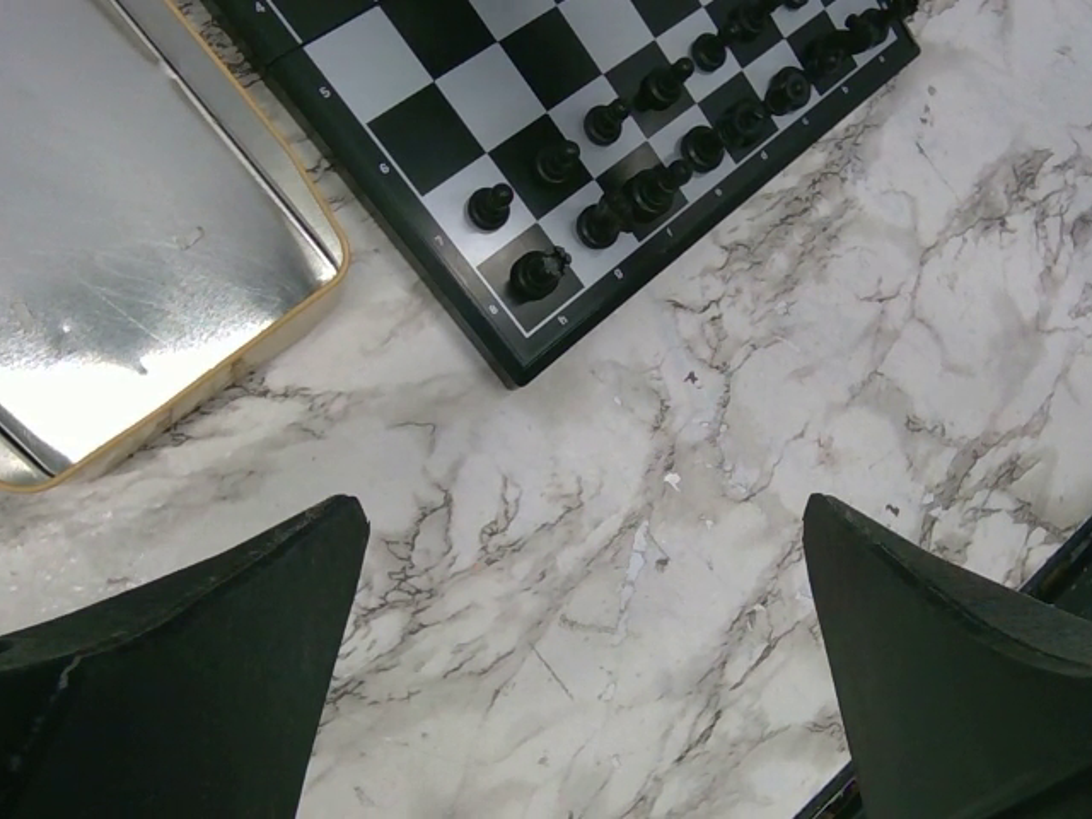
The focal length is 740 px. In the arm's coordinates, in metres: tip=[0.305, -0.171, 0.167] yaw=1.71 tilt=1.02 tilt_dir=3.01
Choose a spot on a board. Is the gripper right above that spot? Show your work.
Board: pixel (432, 89)
Spot straight below the gripper: (438, 499)
Offset right in the picture ~ -0.010 m
Offset up in the picture ~ 0.153 m
Picture right, in the arm's axes = (cos(yaw), sin(yaw)) = (cos(1.71), sin(1.71)) = (-0.139, 0.990)
Picture up, in the arm's axes = (-sin(yaw), cos(yaw)) = (-0.990, -0.139)
Move = offset right * picture right + offset up * picture up = -0.010 * (-0.139, 0.990) + 0.153 * (-0.990, -0.139) = (-0.150, -0.031) m
Target = tip + move = (0.305, -0.171) + (-0.150, -0.031) = (0.155, -0.202) m
Distance to move = sqrt((-0.150)**2 + (-0.031)**2) = 0.153 m
Lined up (within 0.02 m)? 0.153 >= 0.02, so no
